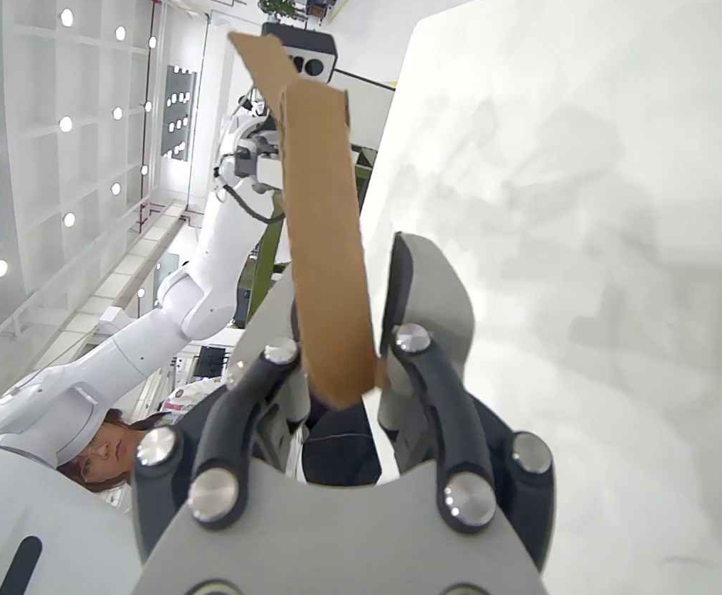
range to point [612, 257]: 20.6 cm
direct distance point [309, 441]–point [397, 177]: 70.5 cm
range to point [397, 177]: 54.2 cm
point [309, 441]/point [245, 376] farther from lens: point [309, 441]
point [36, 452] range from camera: 44.4 cm
